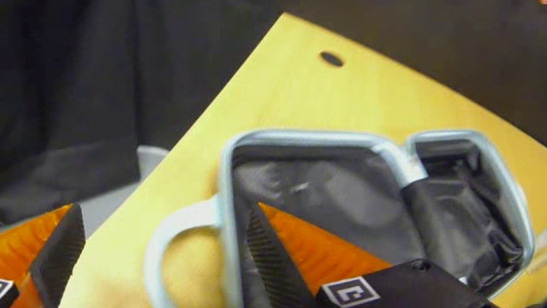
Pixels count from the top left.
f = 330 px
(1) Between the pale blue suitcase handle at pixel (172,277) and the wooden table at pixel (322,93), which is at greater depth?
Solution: wooden table
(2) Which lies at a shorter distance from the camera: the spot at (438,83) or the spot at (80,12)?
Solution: spot at (80,12)
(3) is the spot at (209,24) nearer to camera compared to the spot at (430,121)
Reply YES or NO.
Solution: NO.
